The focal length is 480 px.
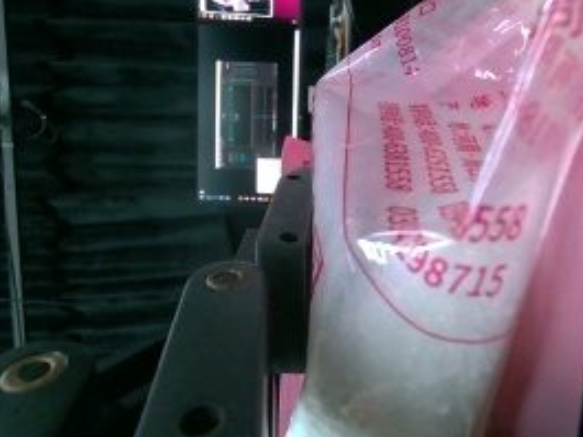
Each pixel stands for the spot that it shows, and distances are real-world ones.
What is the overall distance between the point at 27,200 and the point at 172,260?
0.70 metres

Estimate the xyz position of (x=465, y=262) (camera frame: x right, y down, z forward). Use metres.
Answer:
(0.023, 0.006, 0.060)

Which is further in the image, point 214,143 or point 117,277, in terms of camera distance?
point 117,277

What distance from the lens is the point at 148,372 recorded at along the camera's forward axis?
0.07 m

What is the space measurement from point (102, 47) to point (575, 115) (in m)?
2.35

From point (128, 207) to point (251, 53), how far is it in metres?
0.92

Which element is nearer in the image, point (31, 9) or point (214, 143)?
point (214, 143)

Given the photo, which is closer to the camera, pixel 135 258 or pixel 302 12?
pixel 302 12

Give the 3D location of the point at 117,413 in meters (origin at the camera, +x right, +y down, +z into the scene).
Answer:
(-0.023, 0.026, 0.068)

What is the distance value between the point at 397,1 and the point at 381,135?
50.75 inches

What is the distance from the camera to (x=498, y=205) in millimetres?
59

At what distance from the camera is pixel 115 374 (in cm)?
7.1

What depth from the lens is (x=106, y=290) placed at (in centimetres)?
235.1

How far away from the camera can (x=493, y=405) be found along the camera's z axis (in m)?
0.06

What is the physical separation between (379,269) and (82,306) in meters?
2.54

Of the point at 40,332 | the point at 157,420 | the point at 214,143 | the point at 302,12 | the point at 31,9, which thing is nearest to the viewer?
the point at 157,420

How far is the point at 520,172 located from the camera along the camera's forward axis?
58mm

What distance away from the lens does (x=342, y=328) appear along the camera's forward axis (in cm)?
6.9

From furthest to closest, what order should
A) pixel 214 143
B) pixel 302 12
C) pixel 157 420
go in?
pixel 214 143, pixel 302 12, pixel 157 420

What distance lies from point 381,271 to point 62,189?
2.44 m

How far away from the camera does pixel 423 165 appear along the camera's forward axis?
7.1 cm

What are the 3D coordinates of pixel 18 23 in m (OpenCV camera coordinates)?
(-1.144, -0.834, 2.144)

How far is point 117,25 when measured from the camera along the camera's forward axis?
2.10 metres
